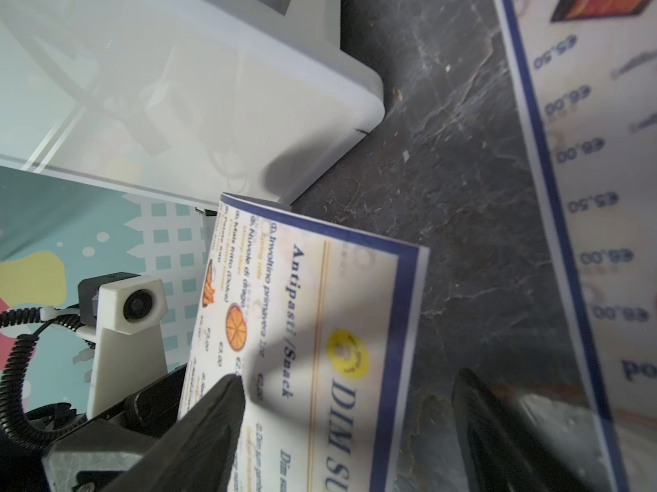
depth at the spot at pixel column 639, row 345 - 2.3 in
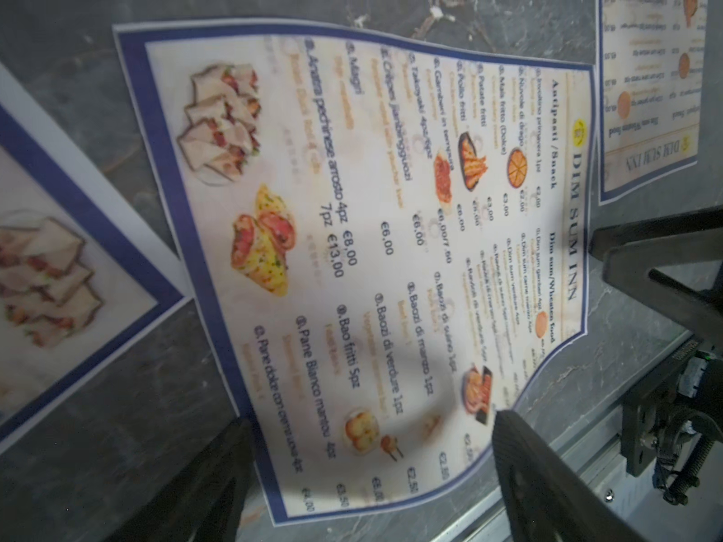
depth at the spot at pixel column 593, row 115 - 6.3 in
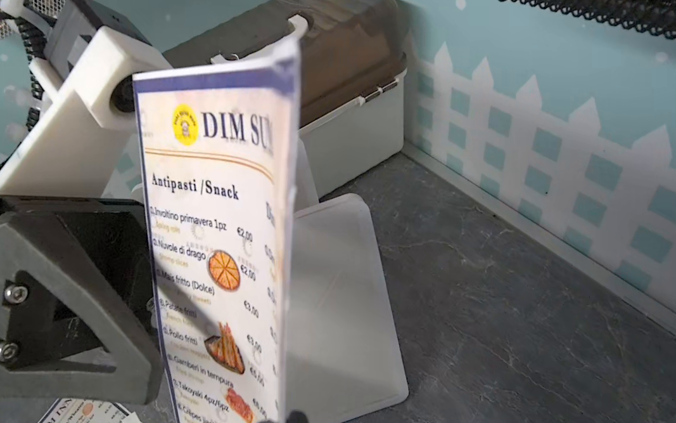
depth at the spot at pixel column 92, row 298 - 5.1 in
